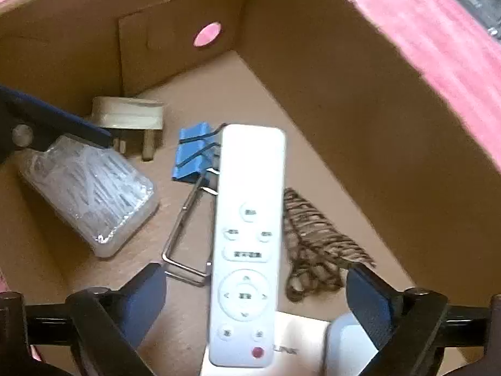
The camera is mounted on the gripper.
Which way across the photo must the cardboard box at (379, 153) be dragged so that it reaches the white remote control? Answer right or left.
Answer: Left
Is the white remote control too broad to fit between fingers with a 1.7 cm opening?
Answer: Yes
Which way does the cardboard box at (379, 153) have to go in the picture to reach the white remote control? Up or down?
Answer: Down
